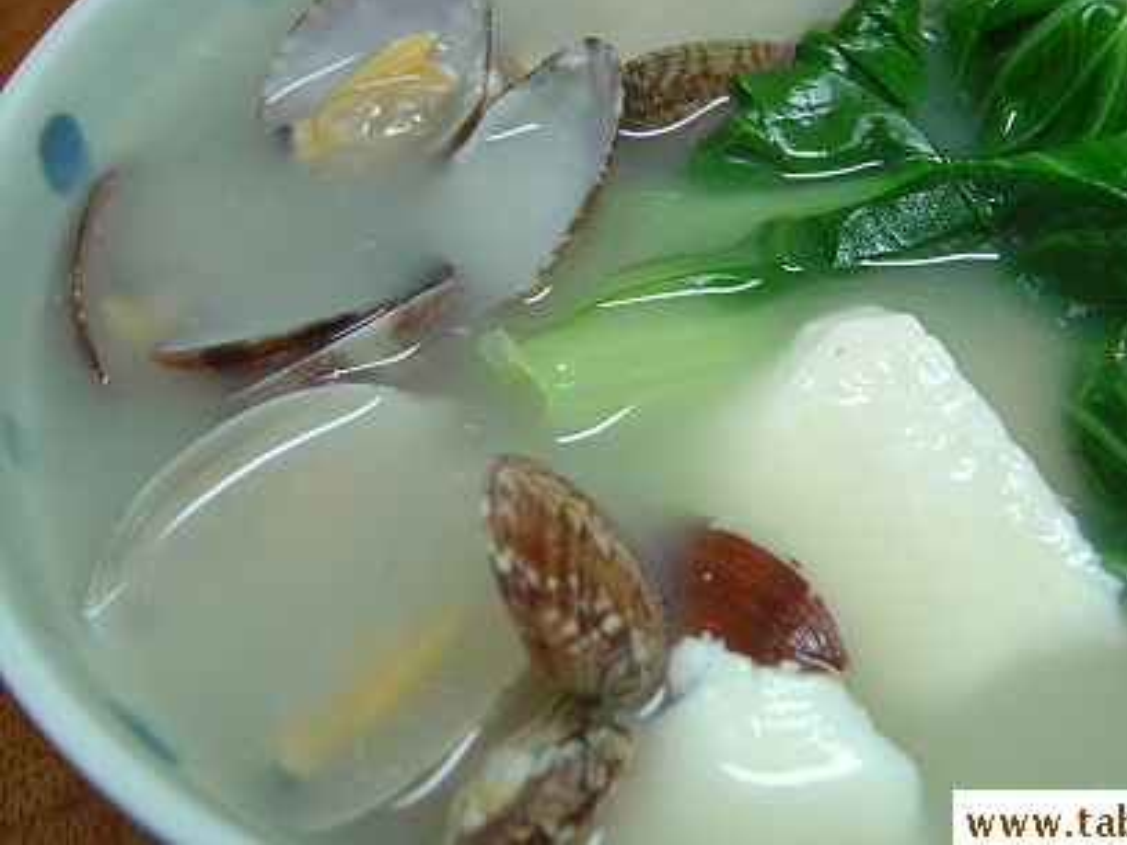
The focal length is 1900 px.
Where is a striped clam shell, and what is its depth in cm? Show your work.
Location: (570, 584)
Edges: (501, 457), (636, 697)
Apparent size = √((636 − 501)² + (697 − 457)²) = 275 px
True size ≈ 2.5 cm
Depth = focal length × true size / apparent size = 1900 × 2.5 / 275 = 17.3 cm
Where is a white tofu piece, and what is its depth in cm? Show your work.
Location: (910, 512)
Edges: (783, 363), (1031, 655)
Apparent size = √((1031 − 783)² + (655 − 363)²) = 383 px
True size ≈ 4.0 cm
Depth = focal length × true size / apparent size = 1900 × 4.0 / 383 = 19.8 cm
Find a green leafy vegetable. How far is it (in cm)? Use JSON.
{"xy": [1023, 194], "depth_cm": 21.0}
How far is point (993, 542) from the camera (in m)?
0.195
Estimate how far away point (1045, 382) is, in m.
0.208
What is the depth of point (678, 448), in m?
0.206
